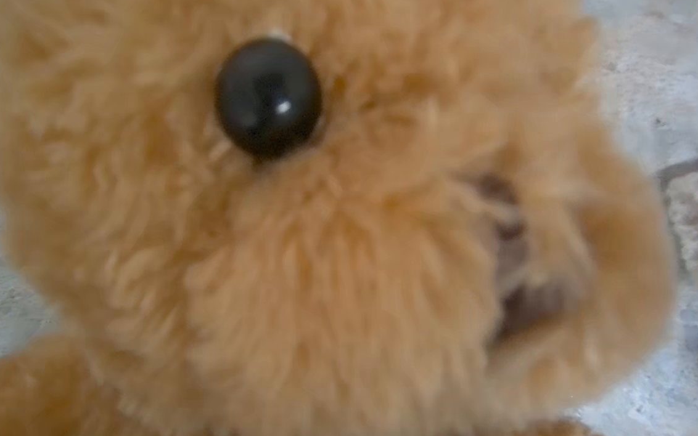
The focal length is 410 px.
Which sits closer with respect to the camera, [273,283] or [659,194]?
[273,283]

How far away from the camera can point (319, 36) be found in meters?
0.062

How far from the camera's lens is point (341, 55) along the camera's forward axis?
0.206 feet

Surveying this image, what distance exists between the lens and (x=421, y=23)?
0.216 ft

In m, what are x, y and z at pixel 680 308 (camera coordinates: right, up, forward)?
(0.106, -0.028, 0.145)

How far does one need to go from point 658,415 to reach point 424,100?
0.472 feet

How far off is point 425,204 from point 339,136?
16 mm

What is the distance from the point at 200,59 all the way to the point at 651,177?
0.479 feet

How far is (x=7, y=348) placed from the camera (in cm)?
13.5

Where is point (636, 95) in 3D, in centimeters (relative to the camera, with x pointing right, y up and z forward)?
(8.9, 3.5, 14.6)

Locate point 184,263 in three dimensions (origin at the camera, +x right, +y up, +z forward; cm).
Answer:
(-2.4, -0.6, 5.8)

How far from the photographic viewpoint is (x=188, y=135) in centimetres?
5.9

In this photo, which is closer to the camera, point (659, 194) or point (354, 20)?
point (354, 20)

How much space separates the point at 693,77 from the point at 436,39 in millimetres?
124

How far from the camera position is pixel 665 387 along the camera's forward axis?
0.145 meters

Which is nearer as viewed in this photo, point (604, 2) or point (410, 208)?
point (410, 208)

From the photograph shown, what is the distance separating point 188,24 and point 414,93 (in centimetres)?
3.4

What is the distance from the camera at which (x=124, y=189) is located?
0.057 metres

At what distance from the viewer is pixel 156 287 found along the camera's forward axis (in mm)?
58

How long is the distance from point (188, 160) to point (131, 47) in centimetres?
1.8

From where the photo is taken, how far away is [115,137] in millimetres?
58
